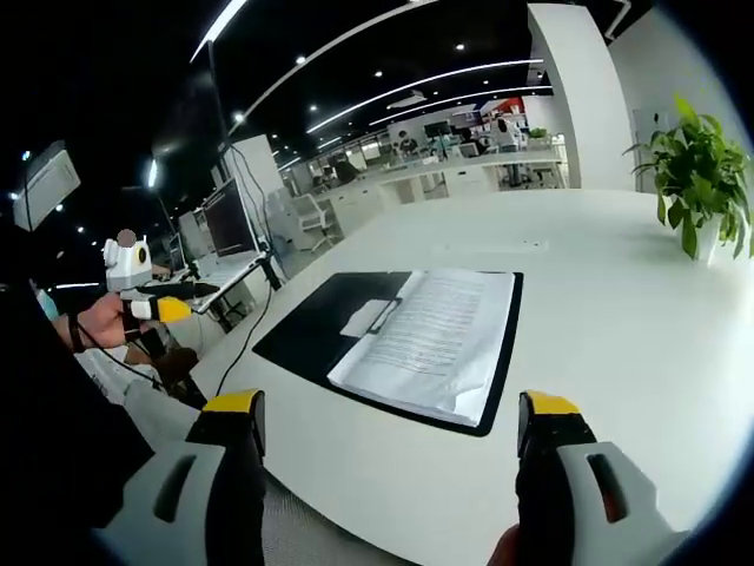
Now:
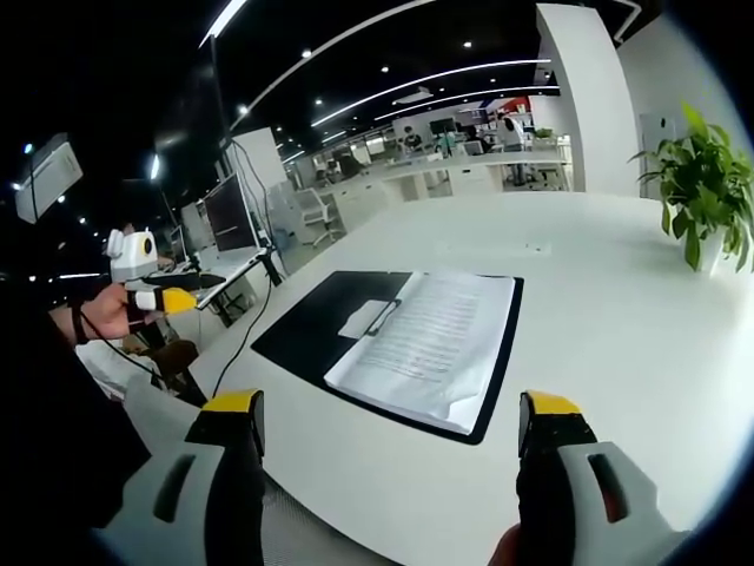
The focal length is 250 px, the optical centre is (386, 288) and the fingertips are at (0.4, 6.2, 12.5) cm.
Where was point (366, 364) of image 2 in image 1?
[370, 361]
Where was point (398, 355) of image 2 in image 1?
[401, 351]
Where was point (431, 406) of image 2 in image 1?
[437, 399]
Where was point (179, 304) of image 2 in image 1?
[174, 313]
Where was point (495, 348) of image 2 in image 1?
[498, 341]
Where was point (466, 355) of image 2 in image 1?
[469, 348]
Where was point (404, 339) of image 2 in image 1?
[406, 335]
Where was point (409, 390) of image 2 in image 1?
[414, 385]
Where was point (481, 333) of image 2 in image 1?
[483, 326]
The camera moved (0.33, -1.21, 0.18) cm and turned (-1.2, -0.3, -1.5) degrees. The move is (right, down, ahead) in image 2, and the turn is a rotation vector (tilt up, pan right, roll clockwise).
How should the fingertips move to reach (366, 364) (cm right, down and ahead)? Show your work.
Match in image 1: (370, 361)
Lens distortion: small
Corrected for the turn = (370, 361) rotated by (1.2, 0.3, 1.5) degrees = (370, 355)
Parallax in y = 355 - 364 = -9 px, too small to triangulate
Estimated depth ≈ 33.8 cm
Right of the camera ≈ -2.7 cm
Down from the camera ≈ 10.7 cm
Offset = (right, down, depth) - fingertips = (-2.7, 10.7, 33.8) - (0.4, 6.2, 12.5) = (-3.1, 4.5, 21.3) cm
Between the fingers? no
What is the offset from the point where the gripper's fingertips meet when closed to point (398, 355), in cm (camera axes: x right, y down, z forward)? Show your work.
Match in image 1: (401, 351)
Lens distortion: small
Corrected for the turn = (401, 351) rotated by (1.2, 0.3, 1.5) degrees = (401, 346)
Parallax in y = 346 - 355 = -9 px, too small to triangulate
Estimated depth ≈ 33.8 cm
Right of the camera ≈ 1.8 cm
Down from the camera ≈ 9.3 cm
Offset = (right, down, depth) - fingertips = (1.8, 9.3, 33.8) - (0.4, 6.2, 12.5) = (1.4, 3.1, 21.3) cm
Between the fingers? no
